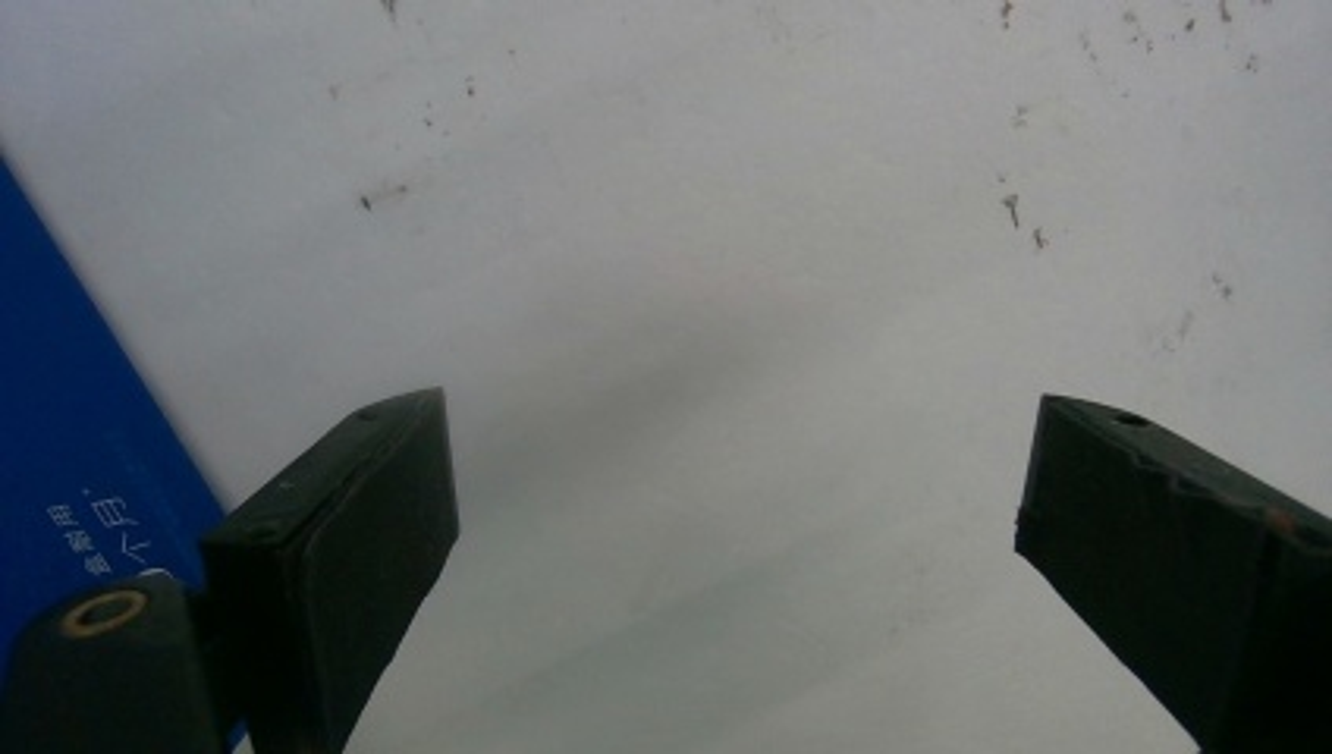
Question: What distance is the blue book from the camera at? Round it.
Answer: Roughly 11 cm.

